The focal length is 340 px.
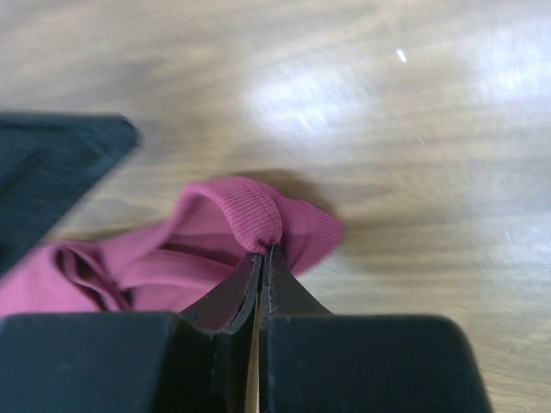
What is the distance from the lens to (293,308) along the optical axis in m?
0.080

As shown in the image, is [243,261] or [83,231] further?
[83,231]

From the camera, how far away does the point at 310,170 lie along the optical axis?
15.9 centimetres

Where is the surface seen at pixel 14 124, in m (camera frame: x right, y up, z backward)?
(-0.092, 0.030, -0.117)

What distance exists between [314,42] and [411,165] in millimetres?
66

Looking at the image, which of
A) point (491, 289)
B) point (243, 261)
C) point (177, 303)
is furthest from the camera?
point (177, 303)

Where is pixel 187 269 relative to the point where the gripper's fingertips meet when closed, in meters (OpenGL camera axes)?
(-0.043, -0.013, -0.032)

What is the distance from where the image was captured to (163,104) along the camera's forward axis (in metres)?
0.181

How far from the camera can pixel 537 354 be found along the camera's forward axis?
142mm

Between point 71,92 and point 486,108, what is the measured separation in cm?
22.0

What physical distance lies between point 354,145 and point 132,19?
0.432ft

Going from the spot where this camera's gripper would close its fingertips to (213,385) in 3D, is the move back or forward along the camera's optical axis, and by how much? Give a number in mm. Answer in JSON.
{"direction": "back", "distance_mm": 97}

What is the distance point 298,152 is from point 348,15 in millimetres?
59

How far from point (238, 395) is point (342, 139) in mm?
113

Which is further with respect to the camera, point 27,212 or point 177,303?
point 177,303

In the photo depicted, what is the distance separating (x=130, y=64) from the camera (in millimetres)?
182

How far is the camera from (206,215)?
177mm

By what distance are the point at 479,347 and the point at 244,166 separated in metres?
0.138

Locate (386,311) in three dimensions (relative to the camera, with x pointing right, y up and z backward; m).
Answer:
(0.053, -0.050, -0.164)

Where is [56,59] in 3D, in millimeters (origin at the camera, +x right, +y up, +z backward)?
(-132, 89, -201)

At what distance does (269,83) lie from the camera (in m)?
0.155

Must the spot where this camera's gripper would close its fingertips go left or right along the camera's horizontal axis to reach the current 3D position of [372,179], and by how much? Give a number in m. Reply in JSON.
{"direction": "right", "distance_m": 0.047}

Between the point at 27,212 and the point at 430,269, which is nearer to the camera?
the point at 27,212

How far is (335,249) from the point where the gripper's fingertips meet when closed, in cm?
3.7

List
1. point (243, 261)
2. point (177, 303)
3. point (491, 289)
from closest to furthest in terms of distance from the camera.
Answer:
point (243, 261)
point (491, 289)
point (177, 303)

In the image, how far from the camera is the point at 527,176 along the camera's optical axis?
0.126m

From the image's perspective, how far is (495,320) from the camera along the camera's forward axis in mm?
145
